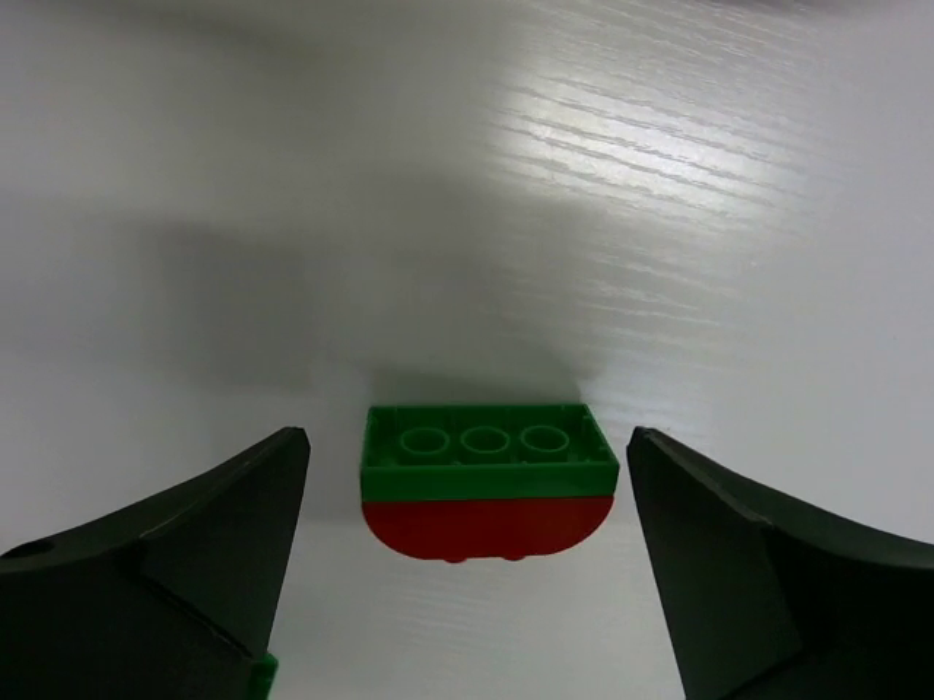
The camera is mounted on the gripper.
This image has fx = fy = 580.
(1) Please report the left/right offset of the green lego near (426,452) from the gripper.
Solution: Left 1.0 cm
